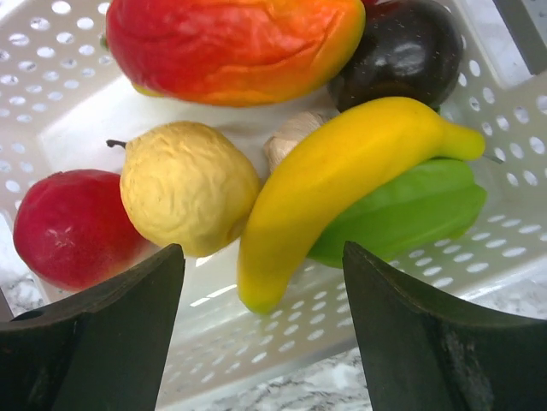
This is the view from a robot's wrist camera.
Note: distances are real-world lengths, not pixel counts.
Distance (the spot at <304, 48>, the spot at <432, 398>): 12.2 centimetres.
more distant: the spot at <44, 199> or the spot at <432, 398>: The spot at <44, 199>.
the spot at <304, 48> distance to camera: 13.2 centimetres.
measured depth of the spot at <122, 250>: 19.4 centimetres.
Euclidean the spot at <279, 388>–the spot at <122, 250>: 14.0 centimetres.
